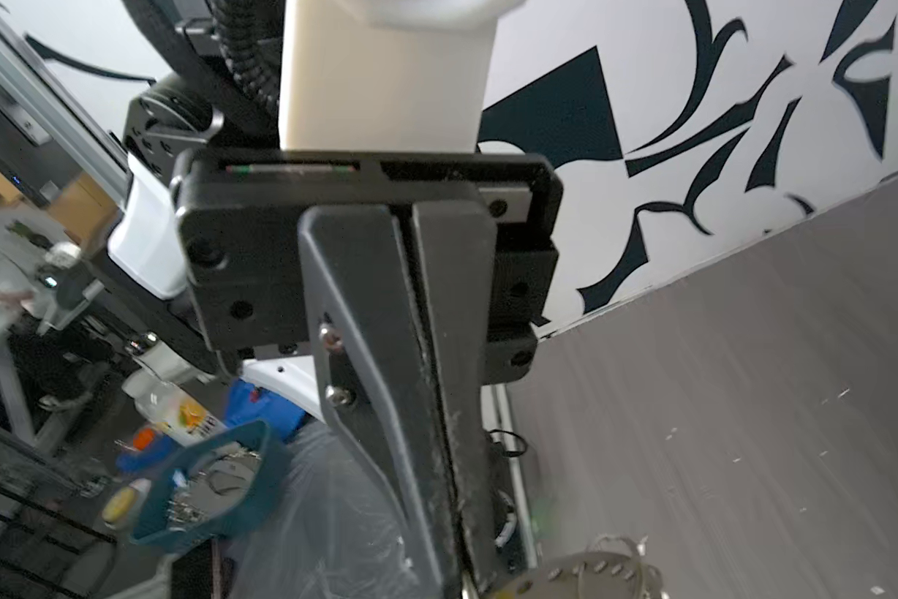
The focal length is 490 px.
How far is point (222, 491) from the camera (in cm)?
76.6
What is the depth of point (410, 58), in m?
0.106
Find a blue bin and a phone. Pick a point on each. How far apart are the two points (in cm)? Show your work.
Blue bin: at (252, 435), depth ≈ 79.5 cm
Phone: at (194, 597), depth ≈ 65.3 cm
Gap across the image ≈ 18.0 cm
Depth gap = 79.5 - 65.3 = 14.2 cm
Total distance = √(gap across the image² + depth gap²) = √(18.0² + 14.2²) = 22.9 cm
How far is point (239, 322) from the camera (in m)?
0.133
